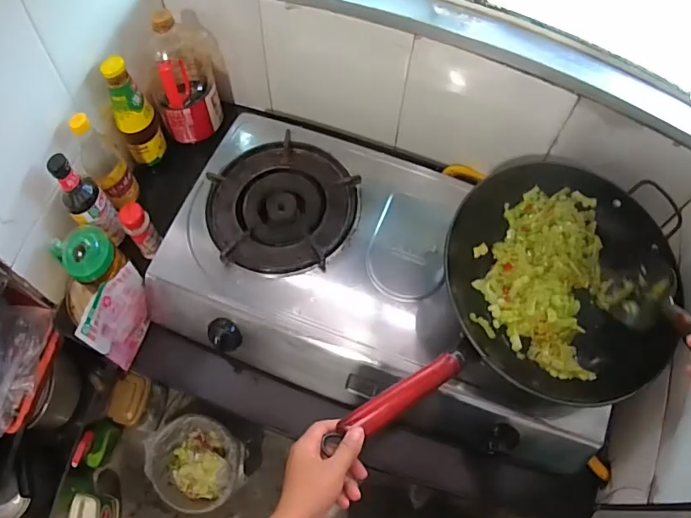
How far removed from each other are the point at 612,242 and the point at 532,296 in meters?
0.162

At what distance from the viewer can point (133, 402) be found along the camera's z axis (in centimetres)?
120.2

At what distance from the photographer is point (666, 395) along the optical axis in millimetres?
601

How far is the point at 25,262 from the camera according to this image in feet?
2.308

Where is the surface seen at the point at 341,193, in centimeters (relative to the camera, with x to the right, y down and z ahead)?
(-0.7, -10.0, 78.5)

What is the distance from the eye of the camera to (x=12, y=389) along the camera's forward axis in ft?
2.430

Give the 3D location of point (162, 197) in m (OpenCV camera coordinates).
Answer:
(-0.351, -0.122, 0.950)

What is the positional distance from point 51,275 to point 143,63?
0.388m

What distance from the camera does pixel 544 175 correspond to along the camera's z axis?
2.373 ft

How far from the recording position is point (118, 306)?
2.322ft

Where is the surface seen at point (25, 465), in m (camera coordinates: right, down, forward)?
(-0.680, 0.406, 0.873)

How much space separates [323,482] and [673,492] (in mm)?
490

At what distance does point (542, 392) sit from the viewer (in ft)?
2.110

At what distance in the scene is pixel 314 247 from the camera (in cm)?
73.0

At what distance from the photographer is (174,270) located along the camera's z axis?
2.476 ft

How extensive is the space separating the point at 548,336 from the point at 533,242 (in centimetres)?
13.5

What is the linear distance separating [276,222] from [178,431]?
2.427ft
